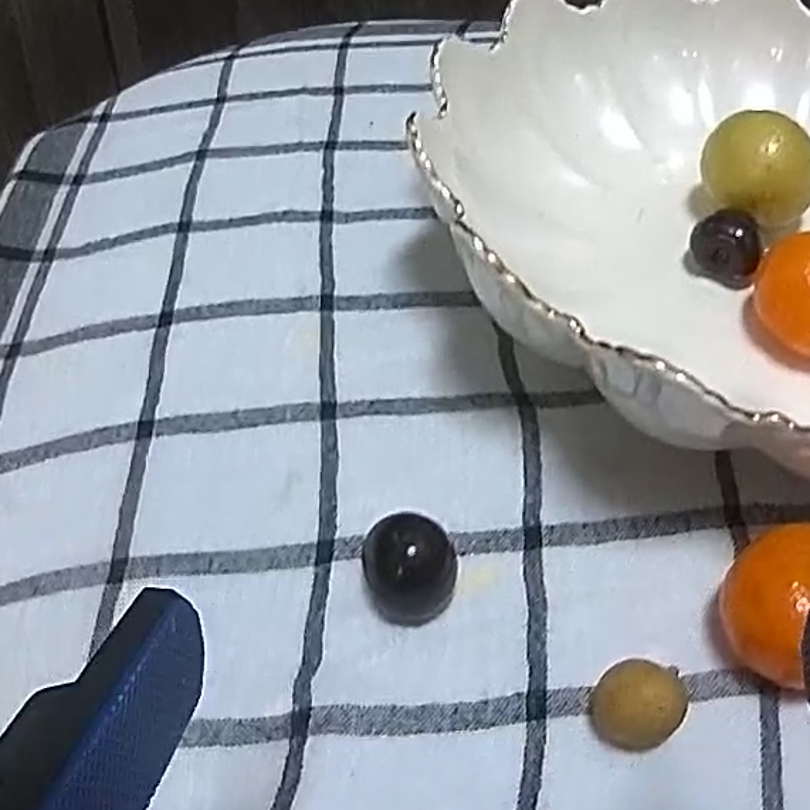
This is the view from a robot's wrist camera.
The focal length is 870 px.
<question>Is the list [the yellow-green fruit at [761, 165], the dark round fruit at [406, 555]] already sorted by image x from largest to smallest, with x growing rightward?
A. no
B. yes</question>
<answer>B. yes</answer>
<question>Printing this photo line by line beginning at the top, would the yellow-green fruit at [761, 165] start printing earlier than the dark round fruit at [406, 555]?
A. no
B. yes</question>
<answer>B. yes</answer>
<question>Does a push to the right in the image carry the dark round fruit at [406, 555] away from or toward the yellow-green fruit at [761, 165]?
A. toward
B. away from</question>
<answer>A. toward</answer>
